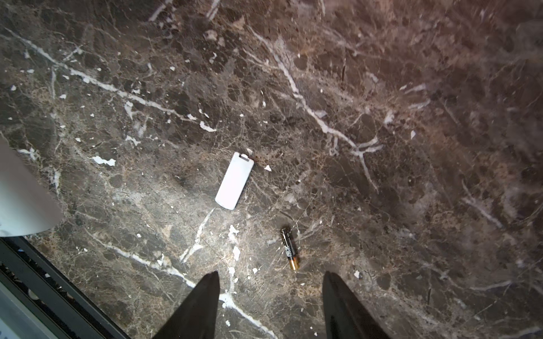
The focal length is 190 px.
Please determine the vector pointing from the gripper's fingertips to the battery, with components in cm along the camera axes (x forward, y left, z up). -> (11.4, -2.5, -2.8)
